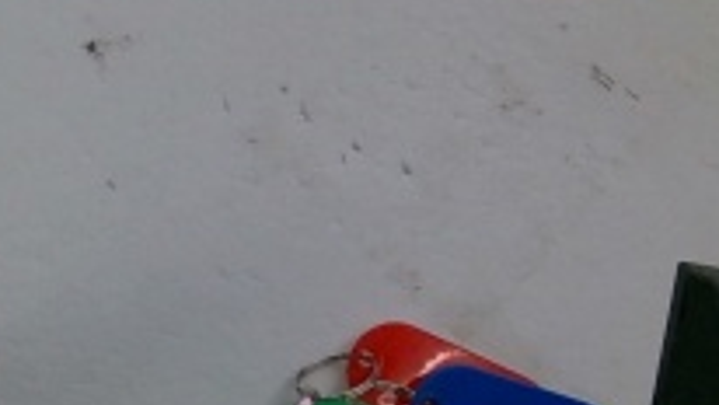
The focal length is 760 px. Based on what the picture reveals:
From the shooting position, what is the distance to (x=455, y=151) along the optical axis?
0.208 m

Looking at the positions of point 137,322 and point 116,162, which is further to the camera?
point 116,162

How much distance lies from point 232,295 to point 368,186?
0.047 m

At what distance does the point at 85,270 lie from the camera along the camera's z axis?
0.161 m

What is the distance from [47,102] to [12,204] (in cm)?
3.1

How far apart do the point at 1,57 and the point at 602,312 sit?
0.164 meters

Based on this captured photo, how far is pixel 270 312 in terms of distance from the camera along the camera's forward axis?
0.551 feet

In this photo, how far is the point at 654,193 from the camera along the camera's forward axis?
21.8 cm

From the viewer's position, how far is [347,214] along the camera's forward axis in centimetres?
18.8

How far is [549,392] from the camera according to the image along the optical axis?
0.536 feet

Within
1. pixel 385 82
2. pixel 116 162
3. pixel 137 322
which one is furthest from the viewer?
pixel 385 82

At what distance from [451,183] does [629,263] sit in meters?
0.049

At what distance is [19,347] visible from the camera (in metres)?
0.148

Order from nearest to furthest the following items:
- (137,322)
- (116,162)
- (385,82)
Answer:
(137,322)
(116,162)
(385,82)

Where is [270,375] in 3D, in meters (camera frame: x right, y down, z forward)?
(-0.019, 0.037, 0.160)

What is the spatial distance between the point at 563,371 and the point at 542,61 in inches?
3.84

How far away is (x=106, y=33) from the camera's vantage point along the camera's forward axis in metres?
0.200

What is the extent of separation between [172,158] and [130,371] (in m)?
0.056

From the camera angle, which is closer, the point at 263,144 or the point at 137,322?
the point at 137,322

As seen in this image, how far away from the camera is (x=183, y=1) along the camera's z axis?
0.213 metres

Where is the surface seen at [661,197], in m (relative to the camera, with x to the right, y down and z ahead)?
(0.080, -0.001, 0.218)

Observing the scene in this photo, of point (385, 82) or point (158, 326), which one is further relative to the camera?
point (385, 82)

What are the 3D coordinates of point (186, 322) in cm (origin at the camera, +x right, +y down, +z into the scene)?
(-3.8, 2.6, 16.1)
